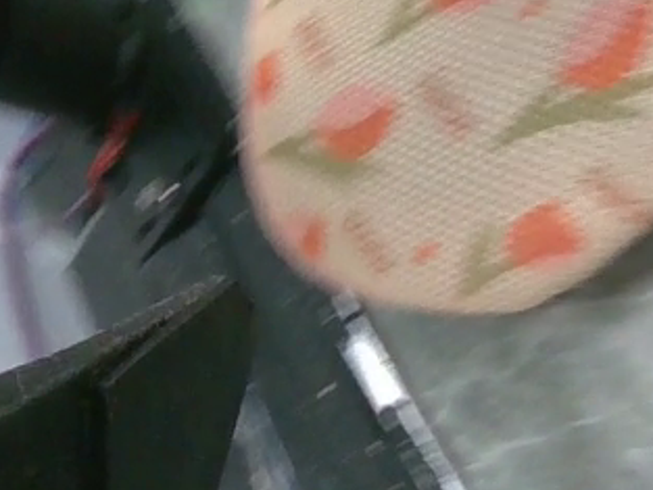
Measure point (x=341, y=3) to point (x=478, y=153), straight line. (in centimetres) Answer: 7.5
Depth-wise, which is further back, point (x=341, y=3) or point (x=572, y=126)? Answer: point (x=341, y=3)
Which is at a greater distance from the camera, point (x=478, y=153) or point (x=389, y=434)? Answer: point (x=389, y=434)
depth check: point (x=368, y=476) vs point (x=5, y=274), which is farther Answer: point (x=5, y=274)
